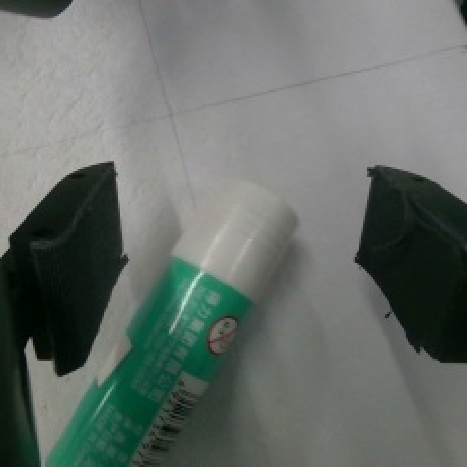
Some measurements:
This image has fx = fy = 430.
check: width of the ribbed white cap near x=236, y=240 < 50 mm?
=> Yes
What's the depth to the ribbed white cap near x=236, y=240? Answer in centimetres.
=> 10.4 cm
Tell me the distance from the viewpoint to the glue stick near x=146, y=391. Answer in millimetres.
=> 95 mm
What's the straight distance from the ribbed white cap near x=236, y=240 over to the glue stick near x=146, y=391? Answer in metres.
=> 0.040 m
